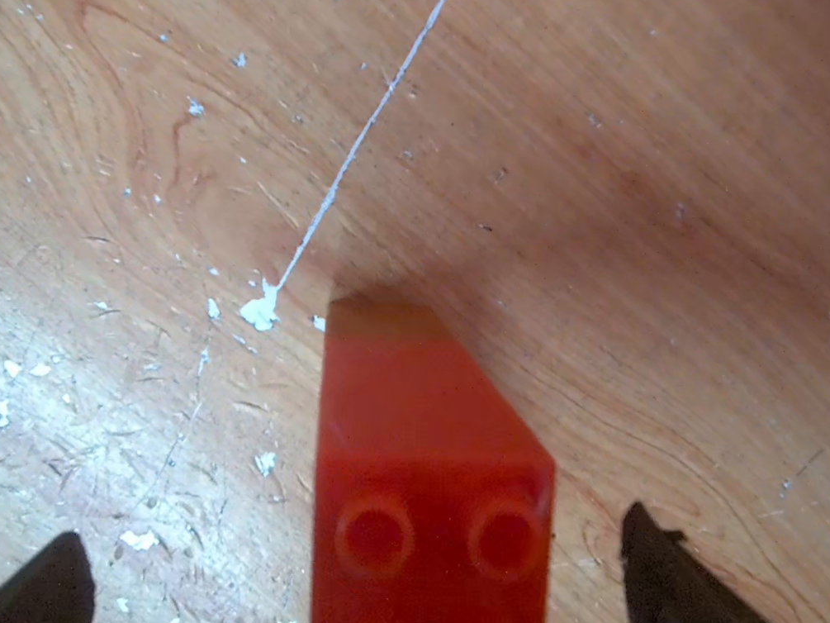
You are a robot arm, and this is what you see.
Q: What offset, measured in the gripper's frame, separates the fingertips from the red lego brick at (433, 534)? [cm] Tell me briefly.
A: About 0.9 centimetres to the right, 2.3 centimetres up and 1.3 centimetres back.
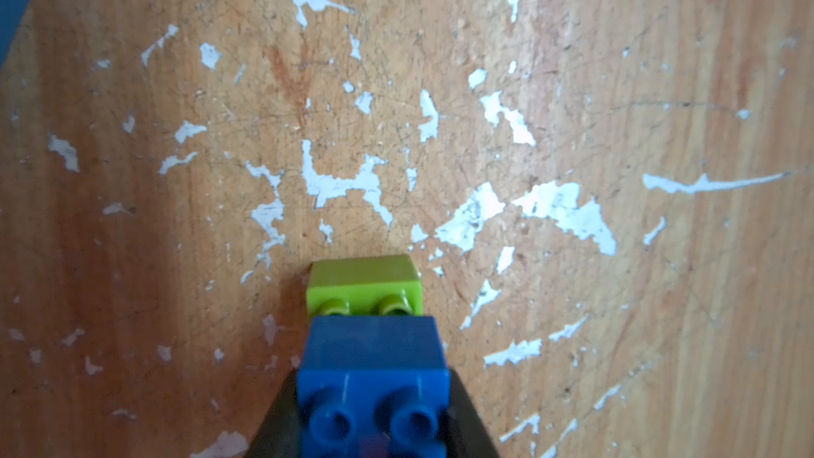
Q: What offset, measured in the gripper's frame, separates the fingertips from the studded blue brick at (373, 357)? [cm] Tell me briefly.
A: About 0.0 centimetres to the right, 2.1 centimetres up and 0.8 centimetres back.
